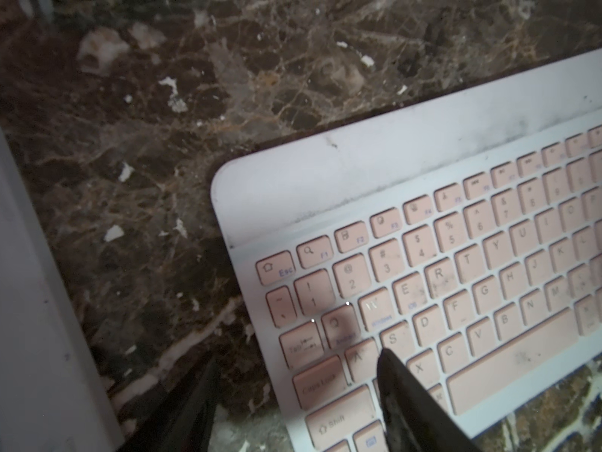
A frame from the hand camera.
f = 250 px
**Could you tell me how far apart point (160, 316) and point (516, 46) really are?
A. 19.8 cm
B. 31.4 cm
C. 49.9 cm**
A.

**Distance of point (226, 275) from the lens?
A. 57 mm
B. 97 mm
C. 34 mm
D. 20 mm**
B.

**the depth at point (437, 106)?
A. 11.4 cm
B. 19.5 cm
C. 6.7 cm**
A.

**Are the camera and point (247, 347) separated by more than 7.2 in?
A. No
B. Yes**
A.

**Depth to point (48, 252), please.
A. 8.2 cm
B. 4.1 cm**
A.

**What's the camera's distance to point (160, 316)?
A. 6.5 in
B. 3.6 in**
B.

